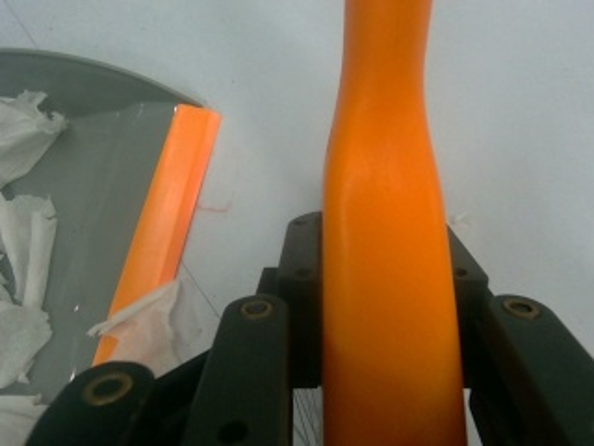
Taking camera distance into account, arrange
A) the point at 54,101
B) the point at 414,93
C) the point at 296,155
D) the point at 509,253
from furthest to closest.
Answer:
the point at 54,101 > the point at 296,155 > the point at 509,253 > the point at 414,93

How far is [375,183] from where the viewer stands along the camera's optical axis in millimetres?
80

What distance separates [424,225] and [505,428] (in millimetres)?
36

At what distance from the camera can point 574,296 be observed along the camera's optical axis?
0.396 ft

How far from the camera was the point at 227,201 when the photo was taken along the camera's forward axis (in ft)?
0.504

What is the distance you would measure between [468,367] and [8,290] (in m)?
0.165

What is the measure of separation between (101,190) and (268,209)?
6.9 centimetres

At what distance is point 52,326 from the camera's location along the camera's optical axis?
0.150m

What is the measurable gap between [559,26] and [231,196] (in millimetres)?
140

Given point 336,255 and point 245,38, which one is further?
point 245,38

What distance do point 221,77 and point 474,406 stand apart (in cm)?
14.8

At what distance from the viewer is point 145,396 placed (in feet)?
0.190

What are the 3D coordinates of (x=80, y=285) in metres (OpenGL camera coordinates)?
(-0.078, -0.022, -0.152)

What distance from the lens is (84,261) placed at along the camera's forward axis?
0.509 feet

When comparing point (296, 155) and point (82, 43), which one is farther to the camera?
point (82, 43)

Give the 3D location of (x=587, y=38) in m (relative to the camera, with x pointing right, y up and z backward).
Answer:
(0.109, 0.069, -0.142)

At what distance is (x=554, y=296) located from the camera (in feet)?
0.402

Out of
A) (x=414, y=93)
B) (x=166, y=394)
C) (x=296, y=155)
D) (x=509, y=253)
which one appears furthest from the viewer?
(x=296, y=155)

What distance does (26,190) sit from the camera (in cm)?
17.3

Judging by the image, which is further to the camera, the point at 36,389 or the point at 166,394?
the point at 36,389

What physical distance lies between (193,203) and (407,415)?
0.371ft

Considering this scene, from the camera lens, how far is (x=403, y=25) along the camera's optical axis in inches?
3.38

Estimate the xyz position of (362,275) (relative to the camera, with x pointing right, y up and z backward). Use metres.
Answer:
(0.012, -0.010, -0.074)
